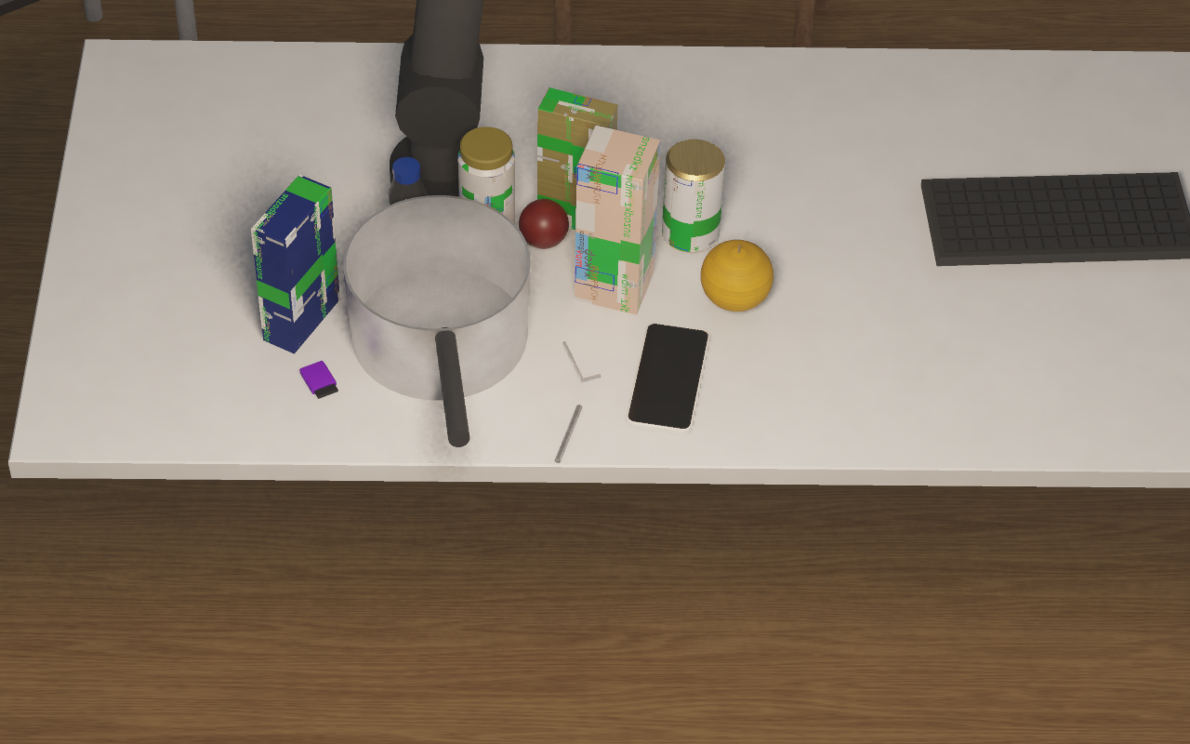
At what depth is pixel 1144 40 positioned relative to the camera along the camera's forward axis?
14.931 ft

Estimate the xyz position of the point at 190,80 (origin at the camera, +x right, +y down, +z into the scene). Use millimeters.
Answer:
(-485, -349, 3204)

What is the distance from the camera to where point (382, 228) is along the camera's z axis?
9.583ft

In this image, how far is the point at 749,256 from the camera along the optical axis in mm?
2927

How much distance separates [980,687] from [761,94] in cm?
95.1

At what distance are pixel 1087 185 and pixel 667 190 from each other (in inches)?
19.74

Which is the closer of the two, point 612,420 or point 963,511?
point 612,420

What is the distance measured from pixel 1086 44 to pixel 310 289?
2.06 metres

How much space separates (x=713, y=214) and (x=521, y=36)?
1605mm

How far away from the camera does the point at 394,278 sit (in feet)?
9.80

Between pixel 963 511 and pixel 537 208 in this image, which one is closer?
pixel 537 208

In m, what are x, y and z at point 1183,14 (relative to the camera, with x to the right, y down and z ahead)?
(1.013, -0.615, 4.597)

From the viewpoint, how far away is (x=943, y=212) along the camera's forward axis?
3.06 metres

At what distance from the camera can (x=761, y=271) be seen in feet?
9.60

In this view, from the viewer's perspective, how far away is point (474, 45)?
2916mm

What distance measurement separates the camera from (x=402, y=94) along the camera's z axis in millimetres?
2940

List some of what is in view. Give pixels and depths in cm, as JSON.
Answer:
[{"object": "phone", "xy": [667, 378], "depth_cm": 289.4}]

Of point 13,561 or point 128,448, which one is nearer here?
point 128,448
